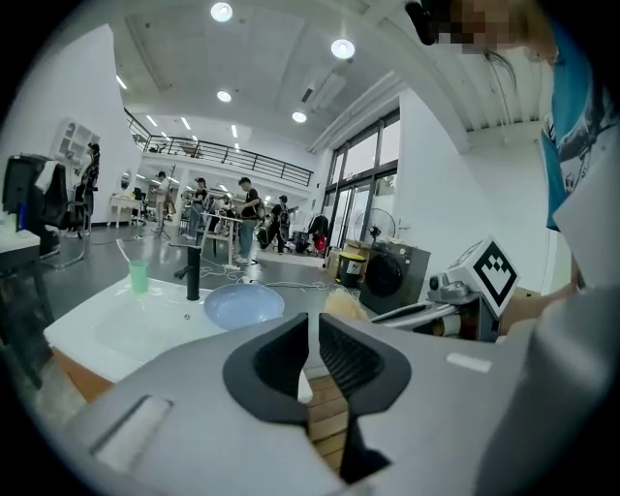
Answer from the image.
Query: How much further from the lens than the spot at pixel (405, 149) is the spot at pixel (330, 132)? Use feet.
Result: 7.8 ft
Query: Estimate, in the real 3D scene, the distance from the spot at pixel (421, 193) to the spot at pixel (405, 149). Use feet.
Result: 3.3 ft
Query: Along the viewing direction, how far away is the spot at pixel (190, 162)? Use feet.
Result: 12.8 ft
Query: Report the point-to-point distance between the spot at pixel (276, 266) and the spot at pixel (321, 279). Use feet.
Result: 2.8 ft
